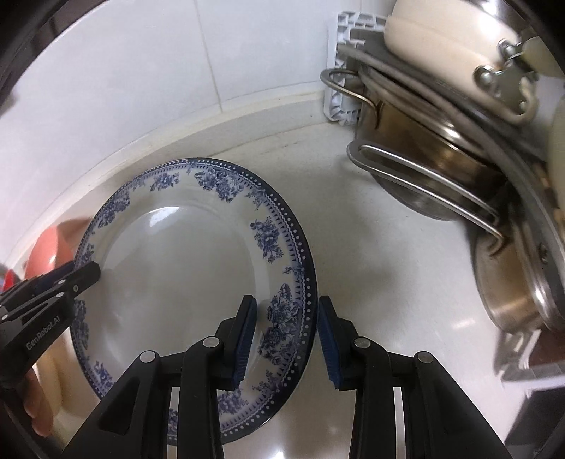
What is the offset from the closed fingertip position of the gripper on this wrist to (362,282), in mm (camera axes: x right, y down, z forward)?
(64, -4, 45)

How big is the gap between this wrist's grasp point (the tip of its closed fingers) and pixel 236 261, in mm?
40

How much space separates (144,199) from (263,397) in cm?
15.6

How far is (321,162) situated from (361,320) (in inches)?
6.82

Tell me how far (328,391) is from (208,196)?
169 millimetres

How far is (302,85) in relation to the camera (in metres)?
0.209

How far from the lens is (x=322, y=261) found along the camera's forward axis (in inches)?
7.26

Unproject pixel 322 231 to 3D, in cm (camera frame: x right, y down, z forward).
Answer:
(3.4, -1.1, 19.7)

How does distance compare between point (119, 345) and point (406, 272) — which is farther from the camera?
point (406, 272)

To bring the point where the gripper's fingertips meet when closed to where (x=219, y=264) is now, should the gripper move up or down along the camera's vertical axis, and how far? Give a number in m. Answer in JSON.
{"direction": "up", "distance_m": 0.023}

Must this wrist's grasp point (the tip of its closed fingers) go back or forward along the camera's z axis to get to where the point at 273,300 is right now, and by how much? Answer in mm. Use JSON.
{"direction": "back", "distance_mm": 22}

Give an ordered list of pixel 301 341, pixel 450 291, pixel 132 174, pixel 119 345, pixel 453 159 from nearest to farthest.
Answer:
pixel 301 341 < pixel 119 345 < pixel 453 159 < pixel 450 291 < pixel 132 174

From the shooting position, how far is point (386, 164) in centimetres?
15.7

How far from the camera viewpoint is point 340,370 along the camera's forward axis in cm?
6.3

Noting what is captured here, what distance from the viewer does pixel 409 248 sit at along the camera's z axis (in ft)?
0.604

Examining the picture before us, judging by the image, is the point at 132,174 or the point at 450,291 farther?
the point at 132,174

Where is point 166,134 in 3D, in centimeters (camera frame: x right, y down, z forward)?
(-13.4, -12.4, 19.7)

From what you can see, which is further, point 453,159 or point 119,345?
point 453,159

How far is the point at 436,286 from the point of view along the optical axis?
0.165 m

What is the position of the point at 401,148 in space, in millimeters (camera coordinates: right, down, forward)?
(102, -84, 158)

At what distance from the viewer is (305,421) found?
126 millimetres

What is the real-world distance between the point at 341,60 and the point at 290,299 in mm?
256

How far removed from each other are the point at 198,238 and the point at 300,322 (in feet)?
0.291

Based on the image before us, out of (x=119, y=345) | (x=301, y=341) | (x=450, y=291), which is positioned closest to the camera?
(x=301, y=341)

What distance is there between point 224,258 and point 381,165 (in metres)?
0.131

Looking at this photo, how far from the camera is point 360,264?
18.1cm

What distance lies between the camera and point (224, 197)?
137 millimetres
